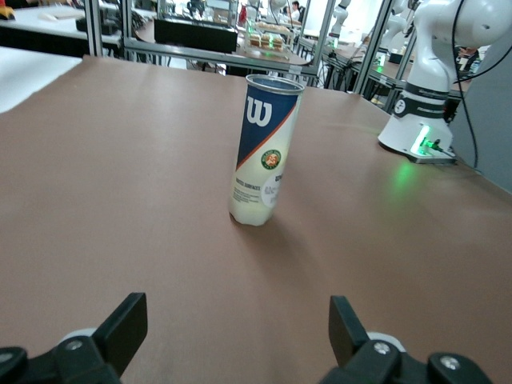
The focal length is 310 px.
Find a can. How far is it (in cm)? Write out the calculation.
Location: (264, 153)
Edges: (255, 224), (276, 78)
Apparent size = √((276 − 255)² + (224 − 78)²) = 148 px
Physical size ≈ 21.4 cm
Depth = focal length × physical size / apparent size = 310 × 21.4 / 148 = 44.8 cm
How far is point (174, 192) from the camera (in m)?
0.53
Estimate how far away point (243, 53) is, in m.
2.05
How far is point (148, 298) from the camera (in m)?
0.34
